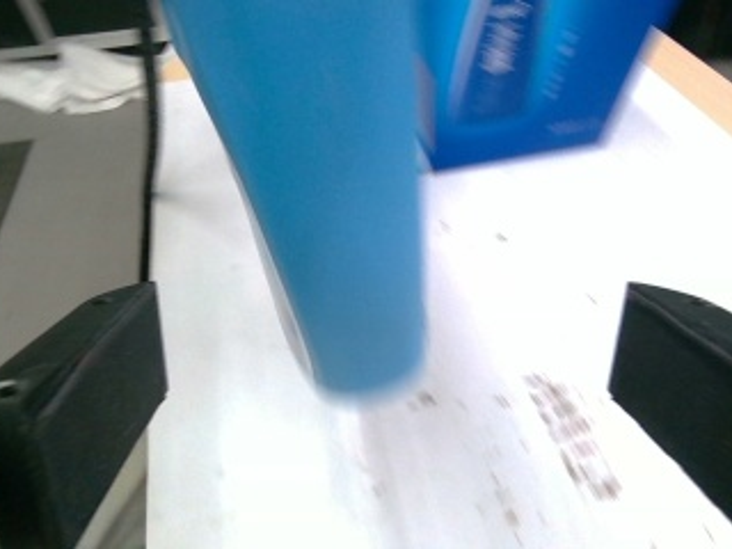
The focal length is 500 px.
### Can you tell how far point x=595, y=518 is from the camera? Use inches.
Somewhere near 10.0 in.

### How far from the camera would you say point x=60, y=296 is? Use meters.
Close to 1.161 m.

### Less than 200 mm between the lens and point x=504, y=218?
no

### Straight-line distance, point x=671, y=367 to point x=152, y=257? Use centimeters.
My estimate is 35.3 cm.

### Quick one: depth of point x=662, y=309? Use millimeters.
Point x=662, y=309 sits about 85 mm away.

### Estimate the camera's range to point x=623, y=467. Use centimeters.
Estimated at 27.0 cm.

